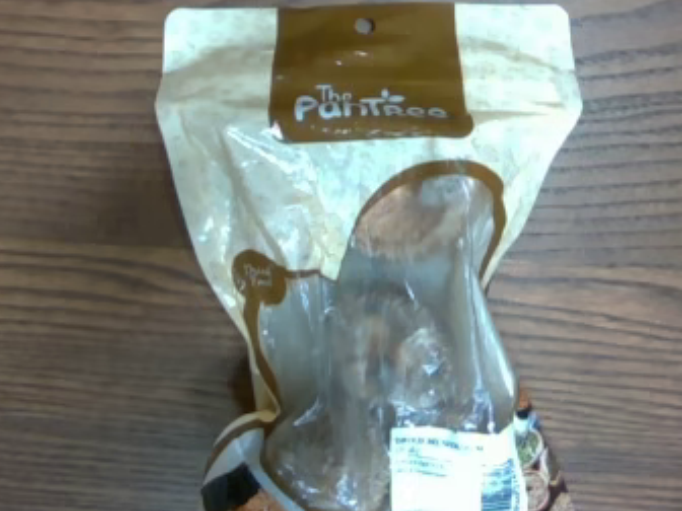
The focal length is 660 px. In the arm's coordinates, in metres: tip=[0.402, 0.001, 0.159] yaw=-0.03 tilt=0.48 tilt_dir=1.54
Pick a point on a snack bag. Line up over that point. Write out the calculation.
Snack bag: at (368, 122)
Going straight down, the gripper lands at: (322, 263)
Error right in the image ≈ 0.016 m
Error up in the image ≈ 0.048 m
Image right, in the arm's axes = (cos(yaw), sin(yaw)) = (cos(-0.03), sin(-0.03)) = (1.000, -0.030)
Image up, in the arm's axes = (-sin(yaw), cos(yaw)) = (0.030, 1.000)
Move = error right · image right + error up · image up = 0.016 · (1.000, -0.030) + 0.048 · (0.030, 1.000) = (0.017, 0.048) m
Target = tip + move = (0.402, 0.001) + (0.017, 0.048) = (0.419, 0.049) m
Length of the move = √(0.017² + 0.048²) = 0.051 m
Already lined up (within 0.02 m)? 0.051 ≥ 0.02, so no
